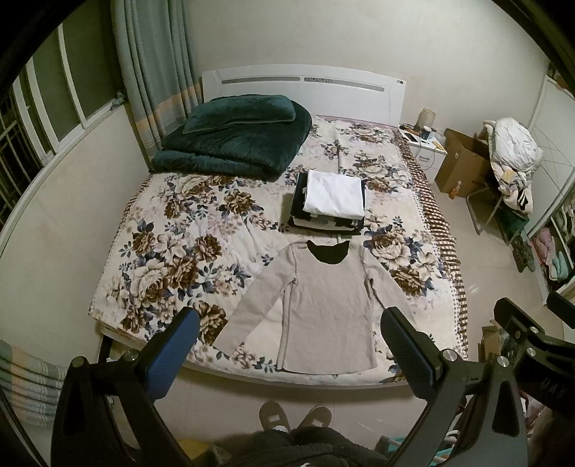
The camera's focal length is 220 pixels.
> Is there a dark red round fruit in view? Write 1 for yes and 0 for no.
0
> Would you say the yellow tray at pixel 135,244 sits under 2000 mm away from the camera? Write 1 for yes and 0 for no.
yellow tray not visible
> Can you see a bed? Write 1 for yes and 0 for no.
1
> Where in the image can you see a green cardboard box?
not in this picture
